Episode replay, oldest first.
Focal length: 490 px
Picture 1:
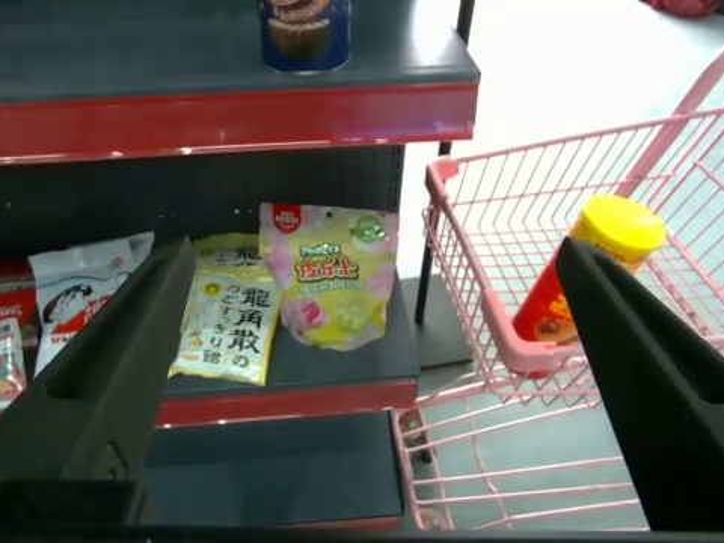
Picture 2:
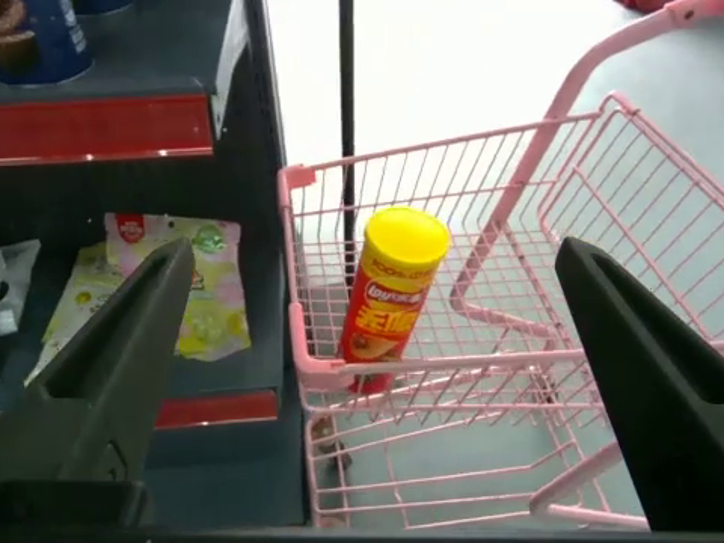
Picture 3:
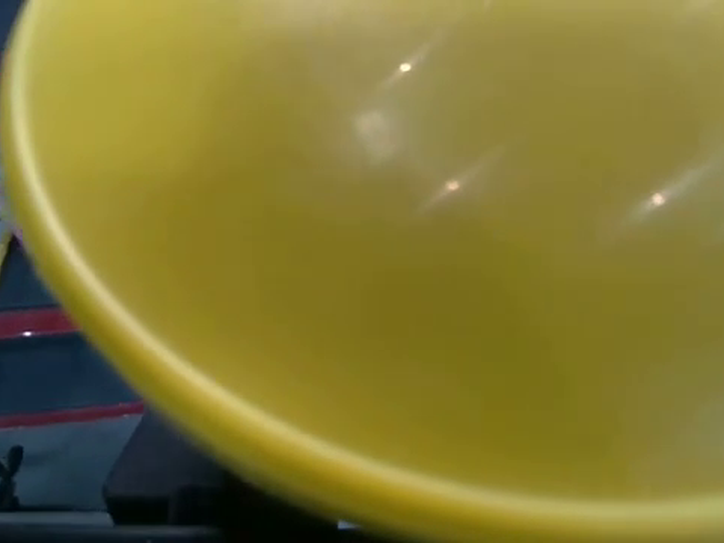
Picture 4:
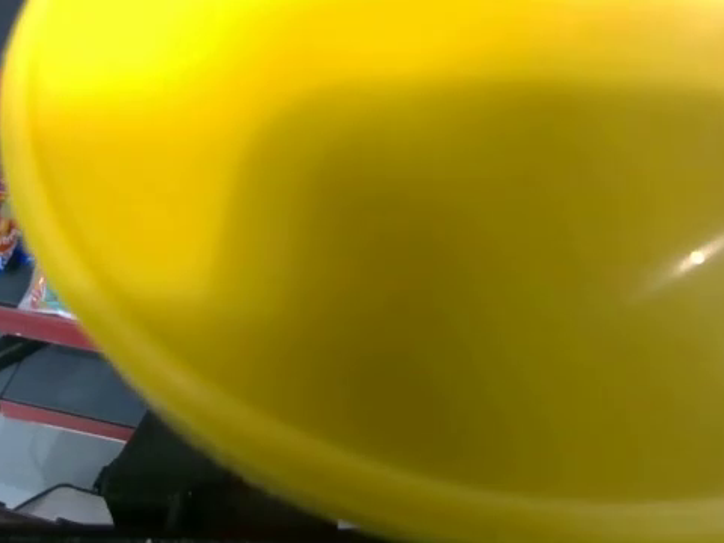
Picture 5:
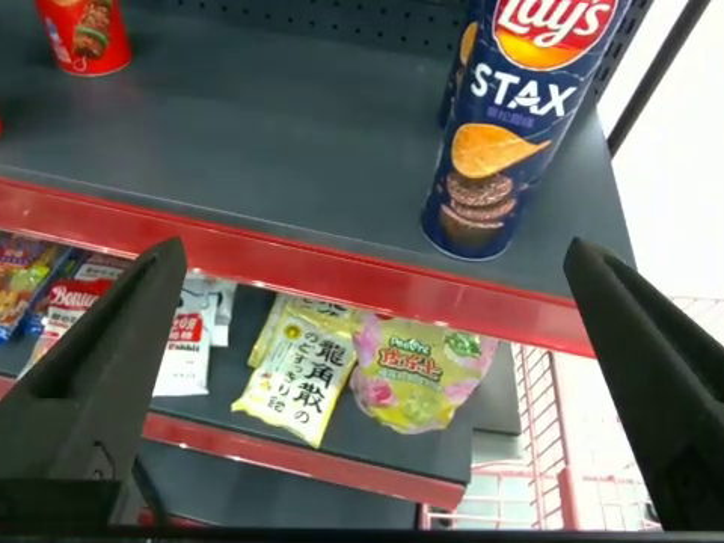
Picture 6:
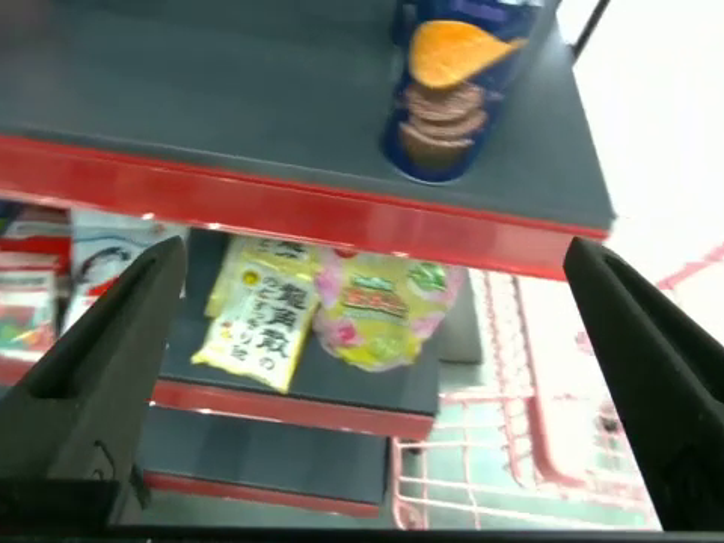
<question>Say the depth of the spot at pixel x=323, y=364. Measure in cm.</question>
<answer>68</answer>
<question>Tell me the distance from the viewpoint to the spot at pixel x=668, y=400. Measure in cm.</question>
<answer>9</answer>
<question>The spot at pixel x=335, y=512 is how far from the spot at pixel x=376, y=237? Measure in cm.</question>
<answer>85</answer>
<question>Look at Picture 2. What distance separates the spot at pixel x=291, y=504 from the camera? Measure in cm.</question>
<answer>92</answer>
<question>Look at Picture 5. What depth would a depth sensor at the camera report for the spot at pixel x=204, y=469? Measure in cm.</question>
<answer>100</answer>
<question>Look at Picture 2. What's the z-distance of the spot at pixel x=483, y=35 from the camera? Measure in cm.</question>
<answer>272</answer>
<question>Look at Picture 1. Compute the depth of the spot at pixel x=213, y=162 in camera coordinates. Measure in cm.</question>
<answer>71</answer>
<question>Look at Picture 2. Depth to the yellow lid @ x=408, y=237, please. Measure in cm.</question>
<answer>40</answer>
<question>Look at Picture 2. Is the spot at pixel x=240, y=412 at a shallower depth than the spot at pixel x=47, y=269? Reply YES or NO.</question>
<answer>YES</answer>
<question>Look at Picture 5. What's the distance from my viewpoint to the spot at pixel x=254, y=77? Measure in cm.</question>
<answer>47</answer>
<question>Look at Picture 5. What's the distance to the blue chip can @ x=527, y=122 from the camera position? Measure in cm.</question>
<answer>26</answer>
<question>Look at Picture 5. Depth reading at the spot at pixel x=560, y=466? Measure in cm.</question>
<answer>52</answer>
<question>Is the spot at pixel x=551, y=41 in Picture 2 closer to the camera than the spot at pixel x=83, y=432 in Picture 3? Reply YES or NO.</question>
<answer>NO</answer>
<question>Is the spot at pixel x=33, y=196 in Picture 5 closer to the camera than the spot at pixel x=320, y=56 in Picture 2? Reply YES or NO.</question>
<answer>YES</answer>
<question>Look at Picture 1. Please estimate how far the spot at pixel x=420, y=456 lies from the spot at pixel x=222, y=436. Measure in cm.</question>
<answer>43</answer>
